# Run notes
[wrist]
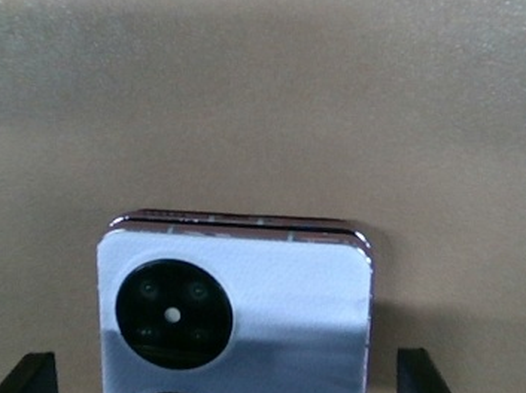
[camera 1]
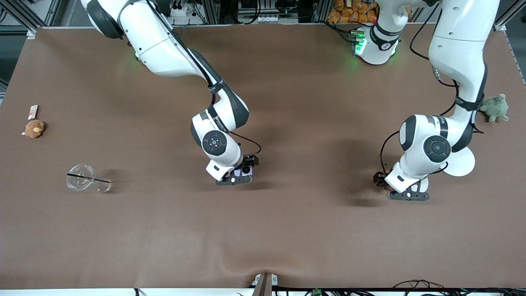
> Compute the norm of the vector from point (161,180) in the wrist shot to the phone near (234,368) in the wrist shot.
My estimate is 5.4 cm.
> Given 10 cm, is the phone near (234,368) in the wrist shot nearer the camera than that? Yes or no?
No.
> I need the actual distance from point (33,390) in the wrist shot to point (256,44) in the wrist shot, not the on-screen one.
Just about 10.0 cm.
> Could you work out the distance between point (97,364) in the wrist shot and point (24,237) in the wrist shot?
That's roughly 4.5 cm.
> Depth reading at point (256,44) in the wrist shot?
Estimated at 14.7 cm.
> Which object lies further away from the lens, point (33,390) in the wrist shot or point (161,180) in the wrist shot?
The farther one is point (161,180) in the wrist shot.
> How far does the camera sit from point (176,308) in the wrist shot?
15.1 cm from the camera.
